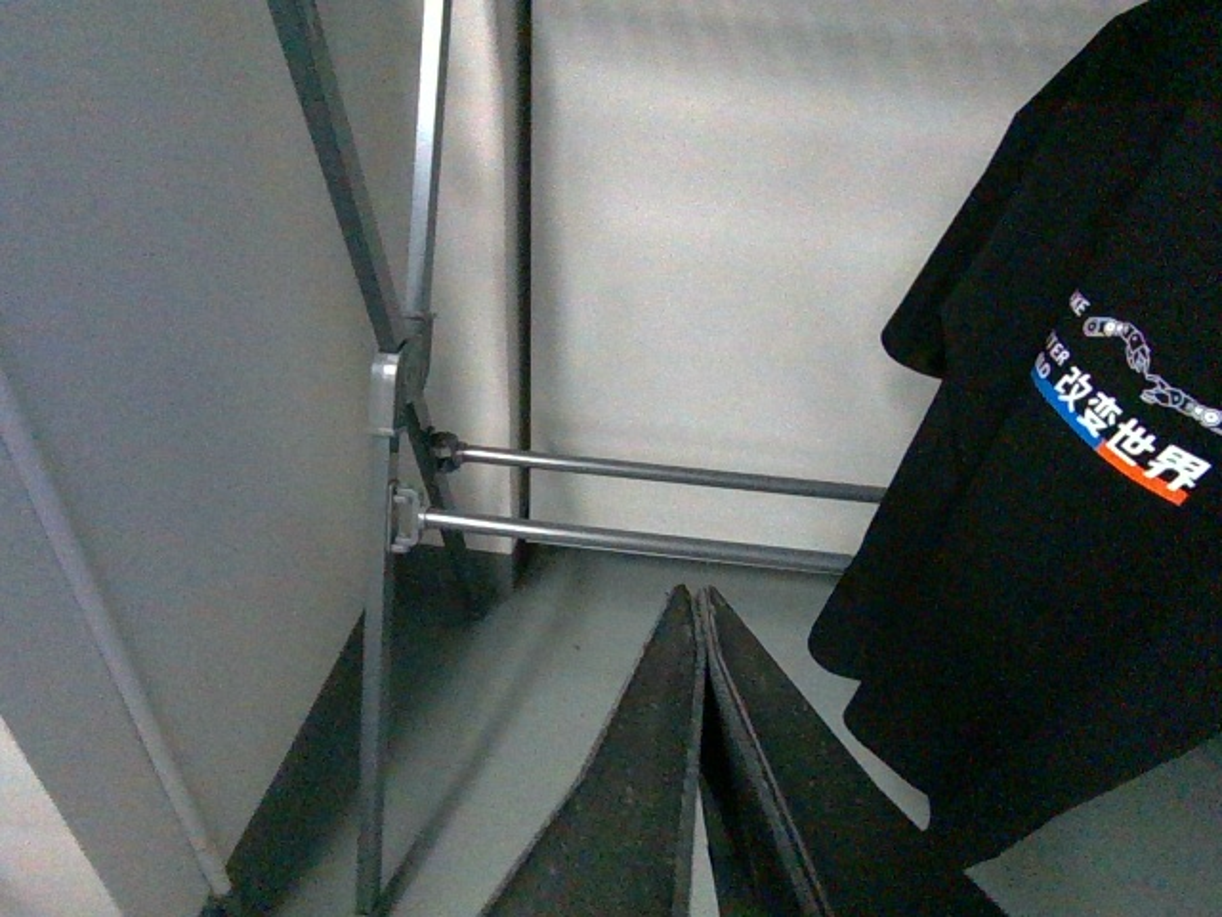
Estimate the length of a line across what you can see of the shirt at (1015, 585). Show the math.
Real span: about 61.6 cm
Endpoints: (1015, 117), (1015, 839)
Apparent span = 839 - 117 = 722 px
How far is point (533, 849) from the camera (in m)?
0.061
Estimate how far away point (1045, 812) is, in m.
0.580
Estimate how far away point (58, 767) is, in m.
0.663
